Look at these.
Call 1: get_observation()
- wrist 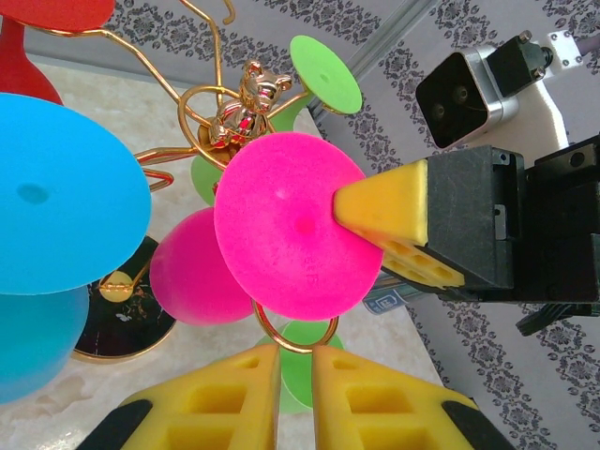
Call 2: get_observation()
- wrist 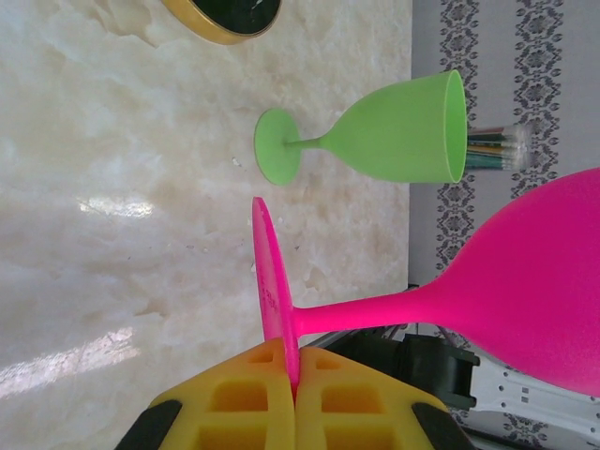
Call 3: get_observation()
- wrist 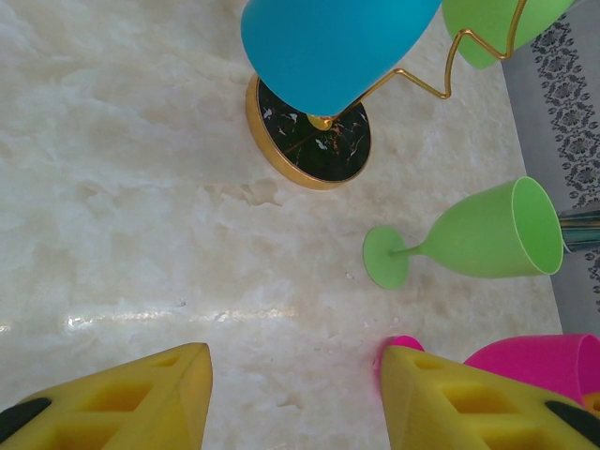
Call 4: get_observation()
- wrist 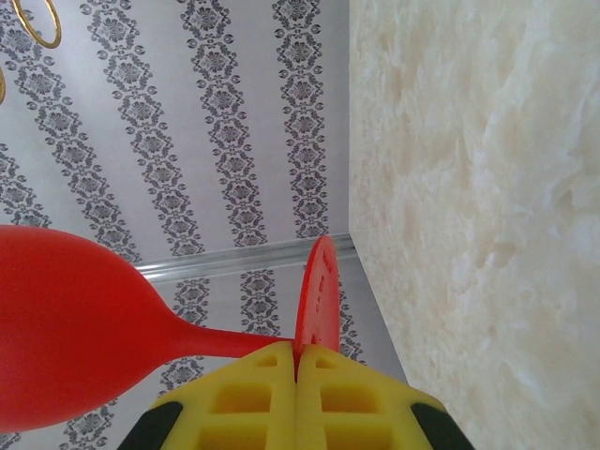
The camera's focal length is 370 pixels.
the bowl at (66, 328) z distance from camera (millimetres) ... 120
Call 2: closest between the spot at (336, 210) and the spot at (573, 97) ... spot at (336, 210)
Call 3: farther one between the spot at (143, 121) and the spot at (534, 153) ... spot at (534, 153)
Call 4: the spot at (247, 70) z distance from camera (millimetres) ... 583
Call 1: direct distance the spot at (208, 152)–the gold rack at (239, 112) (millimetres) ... 28
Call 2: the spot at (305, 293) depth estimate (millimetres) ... 416
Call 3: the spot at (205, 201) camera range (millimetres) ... 322
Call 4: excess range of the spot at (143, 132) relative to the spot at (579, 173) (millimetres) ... 455
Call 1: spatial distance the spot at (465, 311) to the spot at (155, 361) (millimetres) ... 582
